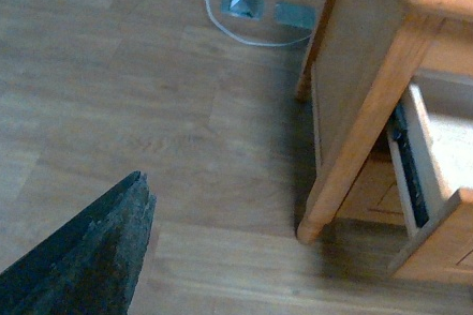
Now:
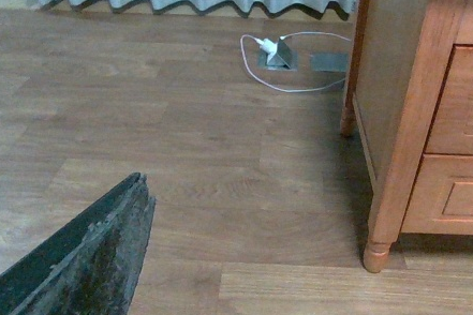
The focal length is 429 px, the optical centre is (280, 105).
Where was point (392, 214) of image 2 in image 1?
[330, 201]
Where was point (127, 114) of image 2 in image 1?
[74, 47]
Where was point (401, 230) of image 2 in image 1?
[336, 215]
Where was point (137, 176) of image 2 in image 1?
on the gripper
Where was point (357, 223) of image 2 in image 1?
[297, 193]
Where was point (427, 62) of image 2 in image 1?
[388, 79]
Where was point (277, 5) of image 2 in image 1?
out of view
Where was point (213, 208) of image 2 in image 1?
[158, 163]
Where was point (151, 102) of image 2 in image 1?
[102, 36]
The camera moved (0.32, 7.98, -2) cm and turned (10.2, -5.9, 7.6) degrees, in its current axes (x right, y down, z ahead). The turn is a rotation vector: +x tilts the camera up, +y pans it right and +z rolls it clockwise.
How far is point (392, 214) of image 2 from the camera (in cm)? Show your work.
Match in image 1: (330, 201)
Lens distortion: small
With the camera's turn undone = (330, 201) rotated by (-10.2, 5.9, -7.6) degrees = (398, 277)
Disparity in y = 277 - 214 = 63 px
Pixels from centre = 277 - 105 = 172 px
Depth = (focal length * move down - pixels from centre * move ahead) / disparity = (429 * 7.98 - 172 * (-2)) / 63 = (3423.42 - (-344)) / 63 = 3767.42 / 63 = 59.8 cm
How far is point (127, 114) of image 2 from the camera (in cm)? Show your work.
Match in image 1: (74, 47)
Lens distortion: small
With the camera's turn undone = (74, 47) rotated by (-10.2, 5.9, -7.6) degrees = (126, 148)
Disparity in y = 148 - 114 = 34 px
Pixels from centre = 148 - 105 = 43 px
Depth = (focal length * move down - pixels from centre * move ahead) / disparity = (429 * 7.98 - 43 * (-2)) / 34 = (3423.42 - (-86)) / 34 = 3509.42 / 34 = 103.2 cm
